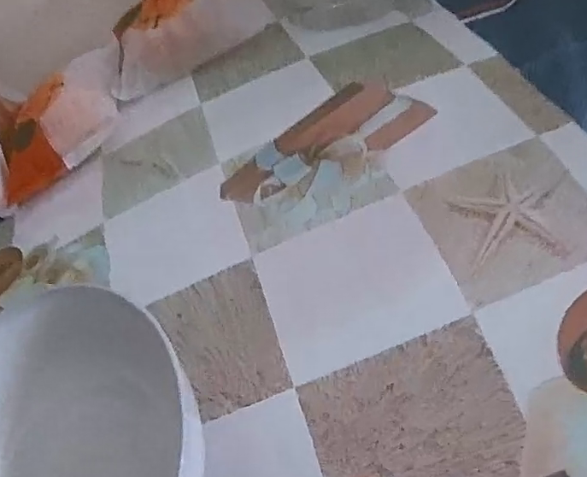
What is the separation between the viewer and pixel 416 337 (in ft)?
0.562

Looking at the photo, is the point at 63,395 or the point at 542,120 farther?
the point at 542,120

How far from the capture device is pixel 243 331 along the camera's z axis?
0.194 metres

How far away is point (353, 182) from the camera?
8.71 inches

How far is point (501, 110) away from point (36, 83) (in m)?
0.354

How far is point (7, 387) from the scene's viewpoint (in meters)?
0.164

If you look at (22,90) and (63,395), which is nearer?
(63,395)

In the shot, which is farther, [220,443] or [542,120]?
[542,120]

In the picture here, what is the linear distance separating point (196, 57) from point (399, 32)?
0.400ft

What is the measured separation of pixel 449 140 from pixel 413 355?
10.1 centimetres

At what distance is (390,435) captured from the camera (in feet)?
0.505

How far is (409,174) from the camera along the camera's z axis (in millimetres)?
215

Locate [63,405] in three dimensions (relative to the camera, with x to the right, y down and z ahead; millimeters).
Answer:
(-82, 57, 167)

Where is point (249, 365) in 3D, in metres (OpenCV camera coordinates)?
(-0.016, 0.045, 0.184)

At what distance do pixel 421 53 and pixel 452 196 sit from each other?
0.339 ft

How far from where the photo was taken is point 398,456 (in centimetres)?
14.9

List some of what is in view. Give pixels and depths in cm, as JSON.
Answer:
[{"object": "white bowl", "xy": [72, 454], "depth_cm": 16.5}]

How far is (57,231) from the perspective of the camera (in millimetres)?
269
